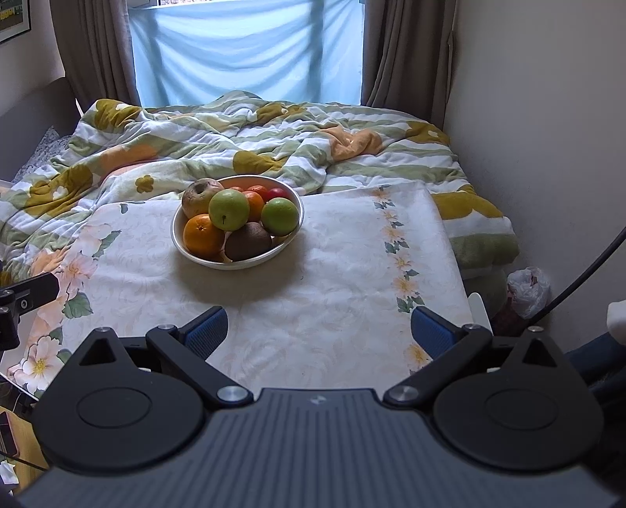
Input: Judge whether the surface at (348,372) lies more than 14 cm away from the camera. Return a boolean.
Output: True
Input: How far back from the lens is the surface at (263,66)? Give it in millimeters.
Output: 1355 mm.
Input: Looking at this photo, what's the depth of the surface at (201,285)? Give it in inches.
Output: 14.2 in.
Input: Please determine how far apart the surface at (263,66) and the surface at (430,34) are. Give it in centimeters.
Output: 88.1 cm.
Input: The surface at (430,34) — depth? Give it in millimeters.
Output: 1064 mm.
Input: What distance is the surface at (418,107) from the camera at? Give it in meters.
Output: 1.357 m.
